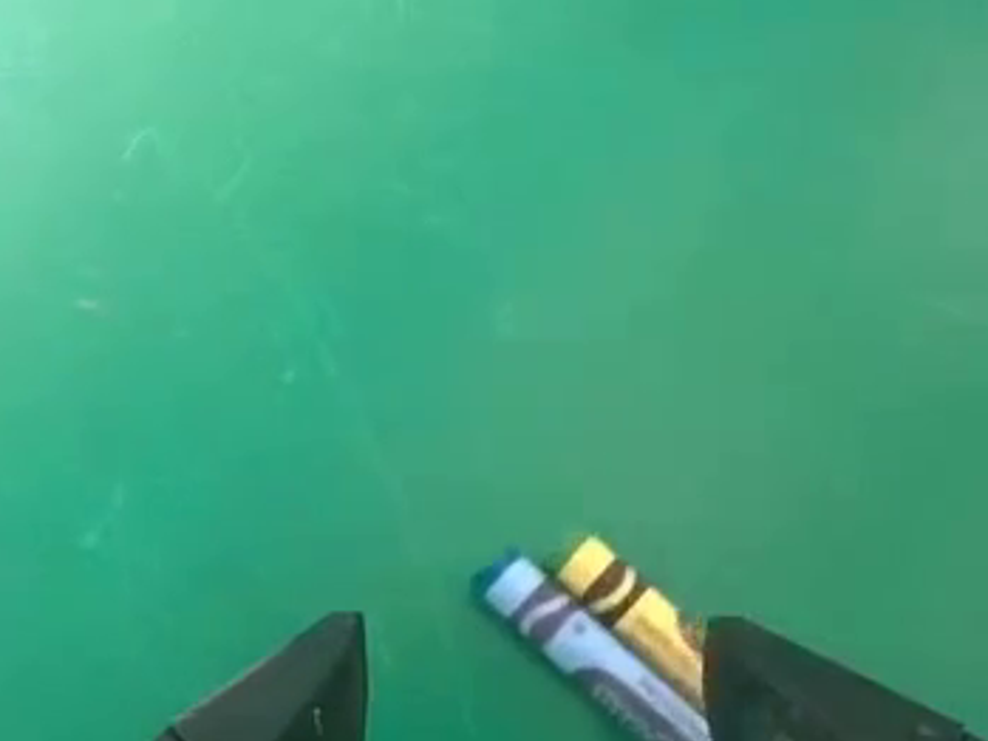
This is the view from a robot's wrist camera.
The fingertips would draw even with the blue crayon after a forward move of 2.6 cm.
